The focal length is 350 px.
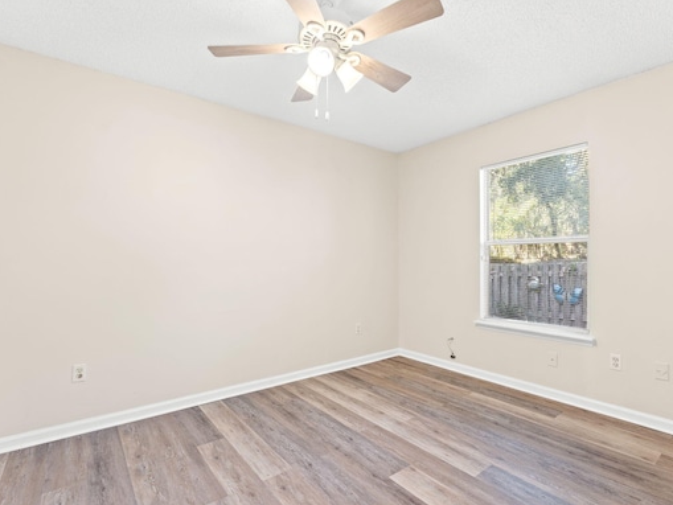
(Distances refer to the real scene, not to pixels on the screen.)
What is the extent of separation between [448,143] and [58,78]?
3292 mm

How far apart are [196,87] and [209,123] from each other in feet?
0.97

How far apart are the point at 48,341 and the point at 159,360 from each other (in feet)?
2.25

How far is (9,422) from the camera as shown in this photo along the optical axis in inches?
85.3

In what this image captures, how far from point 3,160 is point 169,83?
3.78 feet

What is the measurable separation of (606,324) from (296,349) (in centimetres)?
258

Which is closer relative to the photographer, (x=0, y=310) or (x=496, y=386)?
(x=0, y=310)

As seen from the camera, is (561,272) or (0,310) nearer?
(0,310)

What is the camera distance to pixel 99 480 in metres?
1.86

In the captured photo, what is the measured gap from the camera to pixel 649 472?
184 cm

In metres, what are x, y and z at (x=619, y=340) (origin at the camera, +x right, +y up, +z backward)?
(2.08, -0.65, -2.53)

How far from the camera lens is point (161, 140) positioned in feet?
9.02

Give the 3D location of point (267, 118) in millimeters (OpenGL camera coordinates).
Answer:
(-626, 1229, -3291)

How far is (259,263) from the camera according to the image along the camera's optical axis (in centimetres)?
320

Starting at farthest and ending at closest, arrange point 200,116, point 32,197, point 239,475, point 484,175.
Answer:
point 484,175, point 200,116, point 32,197, point 239,475

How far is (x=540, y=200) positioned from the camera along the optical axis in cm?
308

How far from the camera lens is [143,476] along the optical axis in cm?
189

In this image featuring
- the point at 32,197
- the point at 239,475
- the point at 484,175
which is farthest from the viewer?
the point at 484,175

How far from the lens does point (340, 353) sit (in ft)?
12.3

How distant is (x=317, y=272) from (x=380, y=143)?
1.62 metres

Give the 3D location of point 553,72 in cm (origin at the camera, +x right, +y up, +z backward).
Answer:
(151, 125, -243)

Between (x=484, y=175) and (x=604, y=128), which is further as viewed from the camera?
(x=484, y=175)

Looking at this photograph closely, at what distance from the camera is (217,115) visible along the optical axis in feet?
9.87
